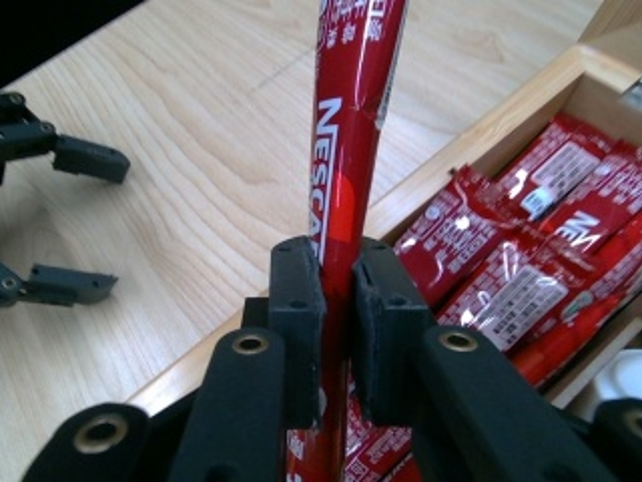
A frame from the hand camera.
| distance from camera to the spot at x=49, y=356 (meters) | 0.216 |
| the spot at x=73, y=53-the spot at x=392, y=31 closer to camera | spot at x=392, y=31 |
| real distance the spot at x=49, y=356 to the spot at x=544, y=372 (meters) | 0.224 |
